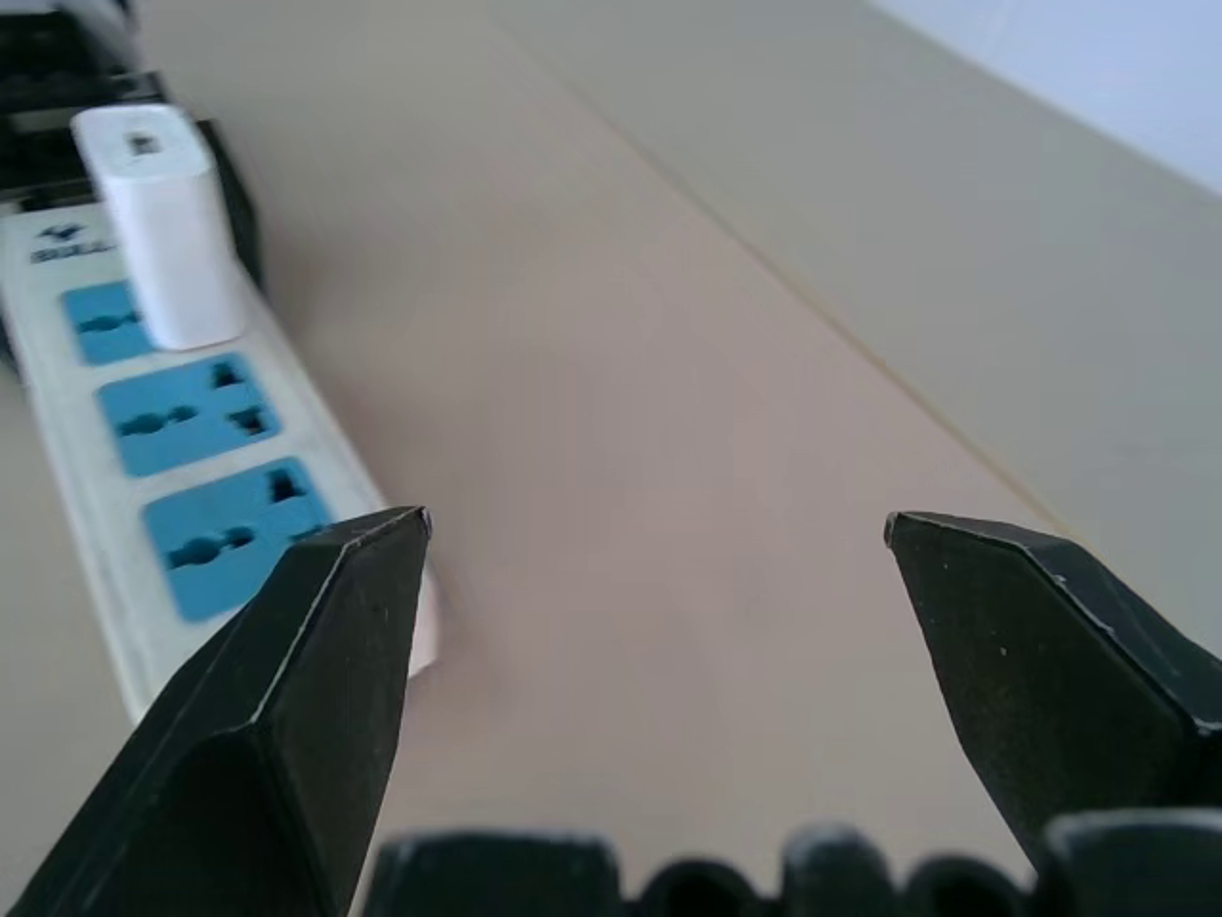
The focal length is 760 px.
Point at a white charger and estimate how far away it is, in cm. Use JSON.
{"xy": [149, 163], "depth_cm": 18.2}
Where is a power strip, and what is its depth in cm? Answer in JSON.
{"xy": [197, 459], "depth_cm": 18.5}
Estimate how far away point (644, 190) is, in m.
0.39
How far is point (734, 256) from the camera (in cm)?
36.5
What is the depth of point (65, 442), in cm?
18.2
